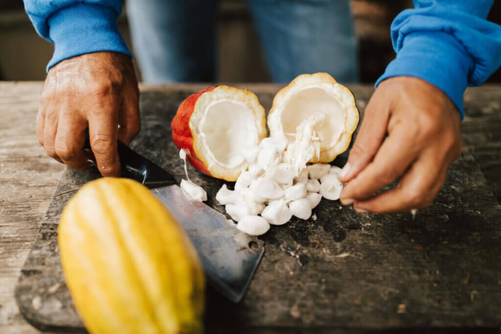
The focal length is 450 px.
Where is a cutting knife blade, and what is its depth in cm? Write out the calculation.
Pixel: (200, 227)
Edge pixels: (87, 131), (249, 281)
Size in pixels = √((249 − 87)² + (281 − 131)²) = 221 px
True size ≈ 21.0 cm
Distance from the camera = focal length × true size ÷ size in pixels = 450 × 21.0 ÷ 221 = 42.8 cm
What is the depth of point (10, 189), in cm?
49.1
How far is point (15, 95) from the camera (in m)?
0.635
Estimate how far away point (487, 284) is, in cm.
39.8
